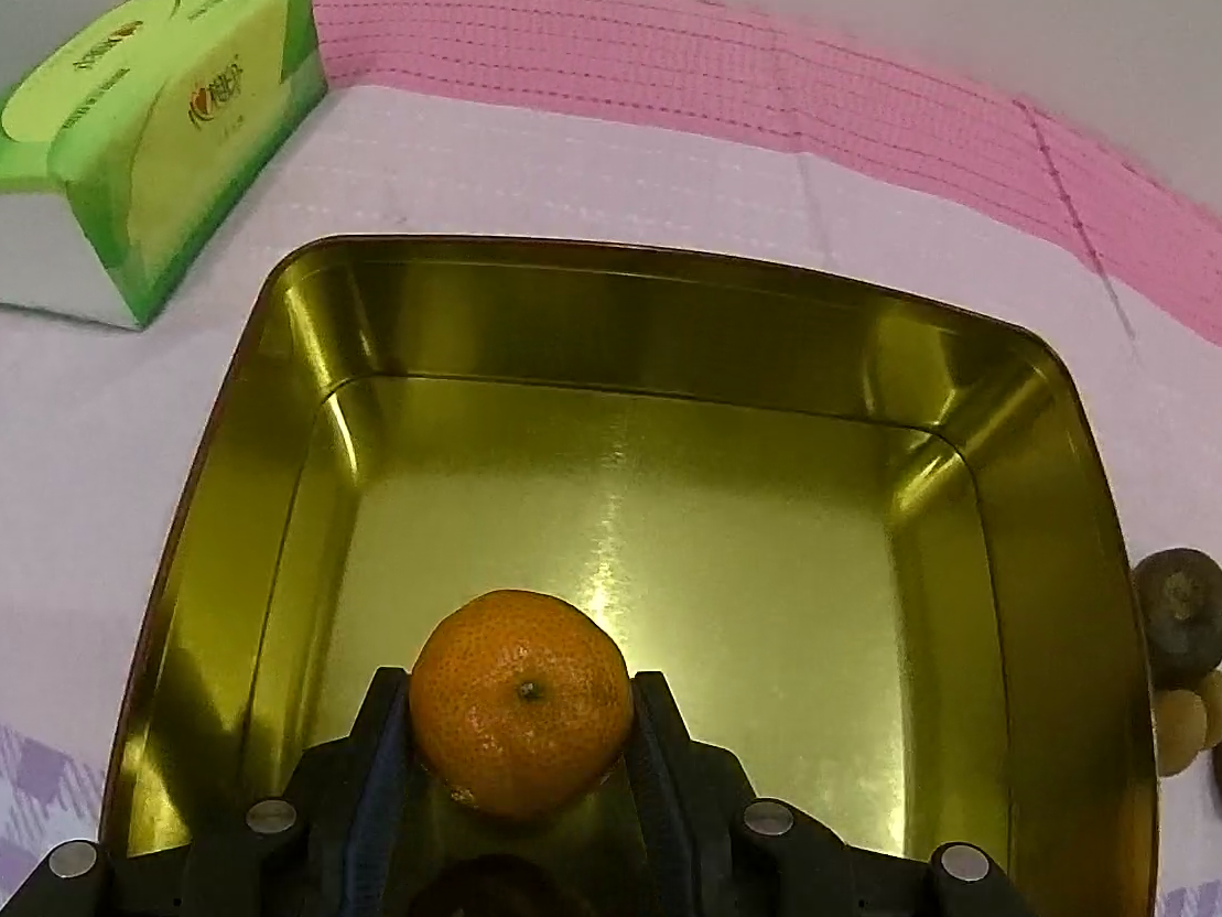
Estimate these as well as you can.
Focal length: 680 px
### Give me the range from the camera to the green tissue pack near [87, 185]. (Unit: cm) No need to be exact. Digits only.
14

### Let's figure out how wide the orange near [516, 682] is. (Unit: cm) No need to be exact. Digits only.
4

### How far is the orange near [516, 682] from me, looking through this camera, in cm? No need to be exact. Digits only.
11

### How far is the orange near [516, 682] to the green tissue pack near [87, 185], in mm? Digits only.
166

